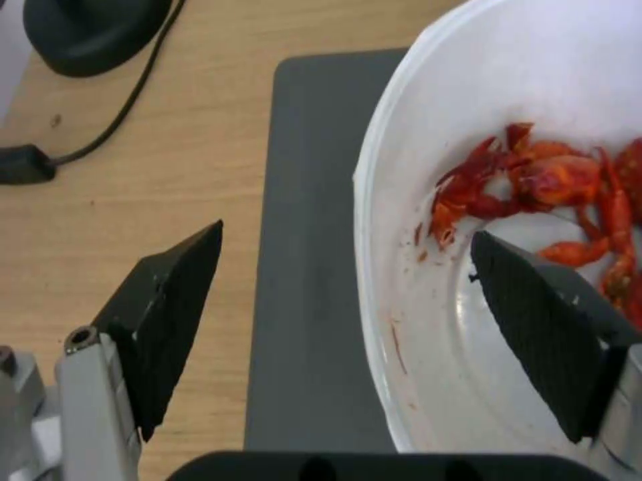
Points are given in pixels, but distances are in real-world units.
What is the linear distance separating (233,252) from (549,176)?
214 mm

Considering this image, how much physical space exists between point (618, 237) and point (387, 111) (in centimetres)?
15.9

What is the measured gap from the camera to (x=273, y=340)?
0.702 feet

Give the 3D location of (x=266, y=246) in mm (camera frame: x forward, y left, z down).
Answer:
(239, 40, 3)

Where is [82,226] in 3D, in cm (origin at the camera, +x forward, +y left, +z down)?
(26.3, 19.5, -0.9)

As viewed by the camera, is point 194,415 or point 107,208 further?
point 107,208

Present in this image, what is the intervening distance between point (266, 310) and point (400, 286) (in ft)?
0.296

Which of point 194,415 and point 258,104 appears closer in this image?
point 194,415

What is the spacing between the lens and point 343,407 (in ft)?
0.641

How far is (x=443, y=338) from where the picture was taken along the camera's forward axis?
205mm

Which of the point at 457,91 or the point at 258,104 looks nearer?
the point at 457,91

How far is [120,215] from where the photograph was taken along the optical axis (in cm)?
26.2

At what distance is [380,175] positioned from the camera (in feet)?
0.533

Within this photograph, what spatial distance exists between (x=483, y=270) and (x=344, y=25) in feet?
0.852

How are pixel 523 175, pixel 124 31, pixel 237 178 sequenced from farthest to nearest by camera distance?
1. pixel 124 31
2. pixel 237 178
3. pixel 523 175

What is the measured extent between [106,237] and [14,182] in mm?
107

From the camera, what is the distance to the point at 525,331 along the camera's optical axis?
0.312 ft

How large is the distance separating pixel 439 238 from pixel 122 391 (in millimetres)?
197

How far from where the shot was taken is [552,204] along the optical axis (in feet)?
0.685

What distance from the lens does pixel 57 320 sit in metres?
0.236

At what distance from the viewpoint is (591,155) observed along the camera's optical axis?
0.204m

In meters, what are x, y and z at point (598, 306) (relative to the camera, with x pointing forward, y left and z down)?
(0.079, -0.067, 0.012)

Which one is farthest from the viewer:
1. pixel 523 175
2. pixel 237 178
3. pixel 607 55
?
pixel 237 178
